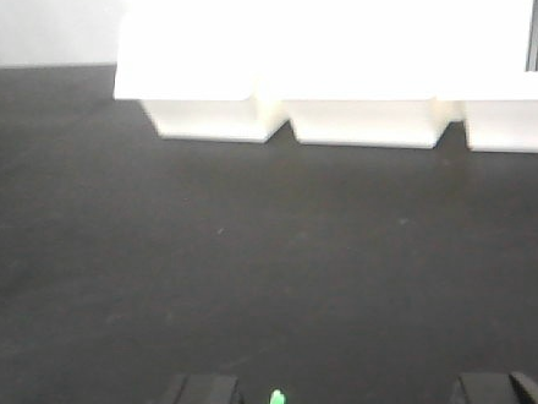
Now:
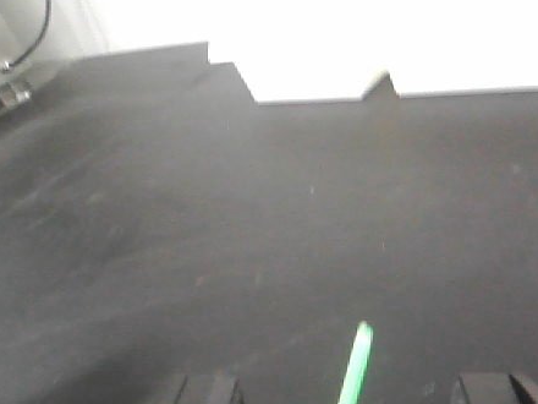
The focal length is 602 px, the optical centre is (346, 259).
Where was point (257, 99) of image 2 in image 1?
[161, 132]
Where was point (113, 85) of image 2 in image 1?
[4, 103]
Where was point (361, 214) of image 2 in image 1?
[267, 257]
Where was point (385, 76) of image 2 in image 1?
[286, 121]
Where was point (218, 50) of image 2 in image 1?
[125, 87]
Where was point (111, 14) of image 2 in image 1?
[2, 28]
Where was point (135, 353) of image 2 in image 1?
[47, 391]
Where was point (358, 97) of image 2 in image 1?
[261, 139]
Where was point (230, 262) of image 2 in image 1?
[141, 300]
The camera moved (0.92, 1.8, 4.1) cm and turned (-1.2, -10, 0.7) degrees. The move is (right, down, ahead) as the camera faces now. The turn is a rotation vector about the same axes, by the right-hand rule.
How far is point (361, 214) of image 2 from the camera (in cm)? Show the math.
In image 1: (267, 257)
Lens distortion: small
With the camera's turn undone = (267, 257) rotated by (1.2, 10, -0.7) degrees = (372, 245)
Shift in y = 245 - 214 = 31 px
Pixels from centre = 245 - 259 = -14 px
Depth = (focal length * move down - pixels from centre * move ahead) / shift = (602 * 1.8 - (-14) * 4.1) / 31 = (1083.6 - (-57.4)) / 31 = 1141 / 31 = 36.8 cm
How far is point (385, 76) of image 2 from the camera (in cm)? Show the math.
In image 1: (286, 121)
Lens distortion: small
With the camera's turn undone = (286, 121) rotated by (1.2, 10, -0.7) degrees = (390, 108)
Shift in y = 108 - 76 = 32 px
Pixels from centre = 108 - 259 = -151 px
Depth = (focal length * move down - pixels from centre * move ahead) / shift = (602 * 1.8 - (-151) * 4.1) / 32 = (1083.6 - (-619.1)) / 32 = 1702.7 / 32 = 53.2 cm
